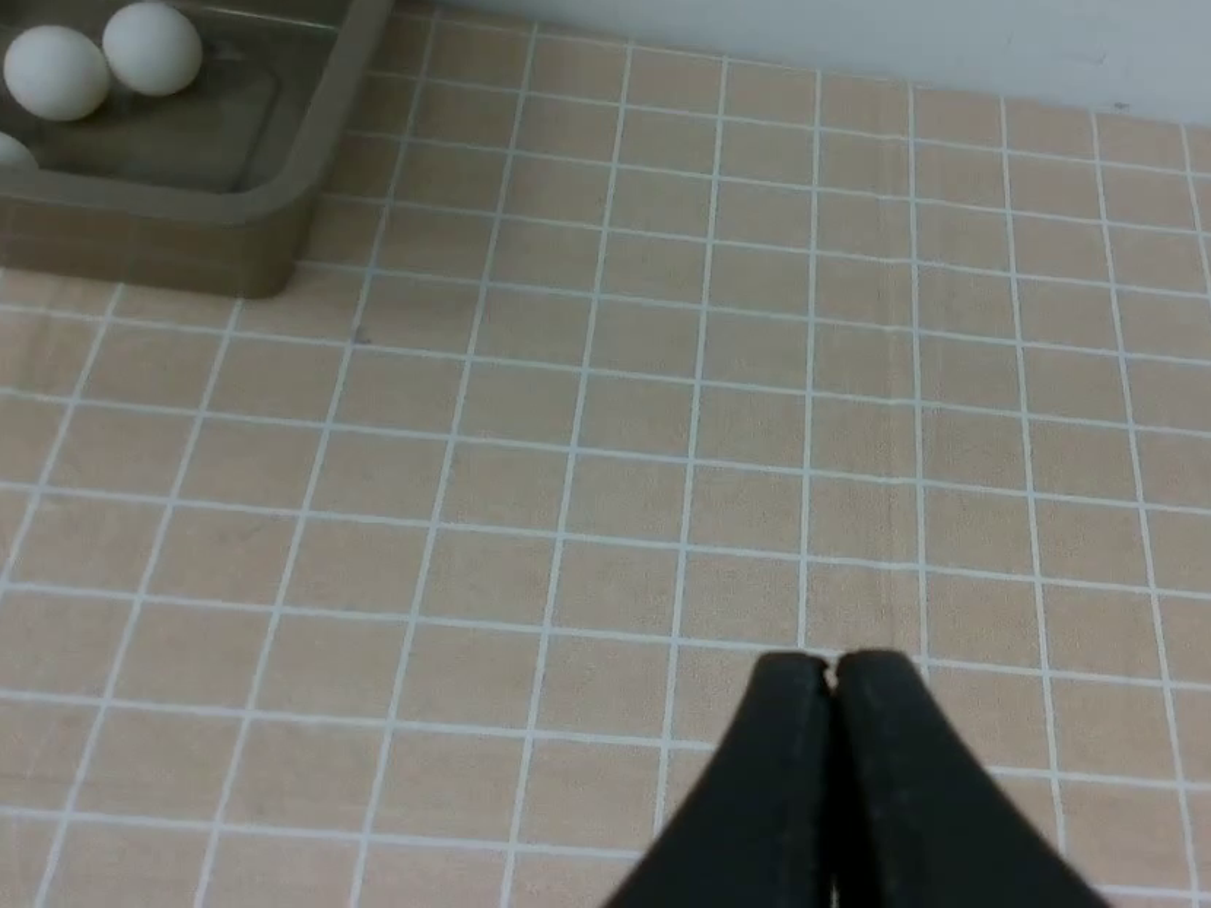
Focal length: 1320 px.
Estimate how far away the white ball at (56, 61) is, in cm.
55.4
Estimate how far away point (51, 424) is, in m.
0.510
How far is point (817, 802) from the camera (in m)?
0.090
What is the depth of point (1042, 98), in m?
0.691
